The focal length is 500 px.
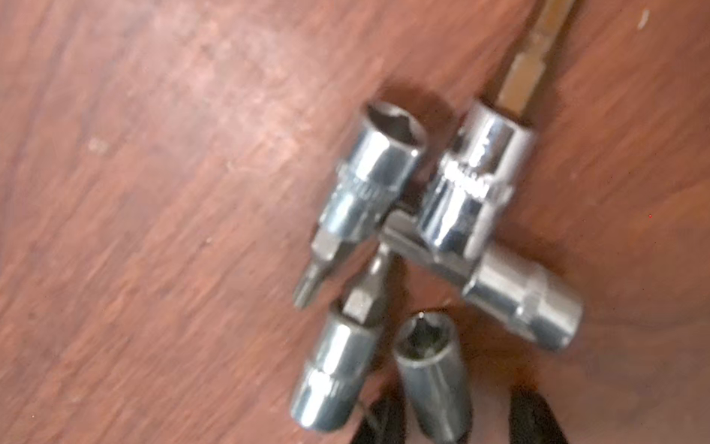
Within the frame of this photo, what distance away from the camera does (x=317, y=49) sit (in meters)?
0.072

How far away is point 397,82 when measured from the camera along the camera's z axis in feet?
0.236

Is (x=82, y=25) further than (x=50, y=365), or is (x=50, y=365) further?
(x=50, y=365)

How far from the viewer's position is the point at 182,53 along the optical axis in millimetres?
77

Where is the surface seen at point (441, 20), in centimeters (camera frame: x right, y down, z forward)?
(1.2, -2.6, 6.7)

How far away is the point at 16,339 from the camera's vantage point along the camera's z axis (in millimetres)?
110

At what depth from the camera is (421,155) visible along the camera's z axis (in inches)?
2.84

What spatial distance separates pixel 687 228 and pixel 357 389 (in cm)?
6.2

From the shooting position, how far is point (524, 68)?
0.065 metres

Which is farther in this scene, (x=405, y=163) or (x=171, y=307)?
(x=171, y=307)

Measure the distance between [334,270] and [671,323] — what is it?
2.29 inches

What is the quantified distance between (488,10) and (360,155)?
0.026 meters

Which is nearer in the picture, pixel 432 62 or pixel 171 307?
pixel 432 62

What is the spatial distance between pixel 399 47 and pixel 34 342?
0.277 ft

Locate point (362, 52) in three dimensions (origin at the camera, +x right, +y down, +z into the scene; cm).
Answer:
(0.1, -2.3, 7.1)

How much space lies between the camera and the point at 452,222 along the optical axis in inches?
2.87

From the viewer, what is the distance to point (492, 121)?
0.220 ft

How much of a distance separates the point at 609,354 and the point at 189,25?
84 millimetres

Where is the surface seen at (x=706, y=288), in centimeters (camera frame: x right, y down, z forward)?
(5.9, 1.1, 7.7)

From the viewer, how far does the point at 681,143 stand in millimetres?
67

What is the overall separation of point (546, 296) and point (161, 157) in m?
0.063
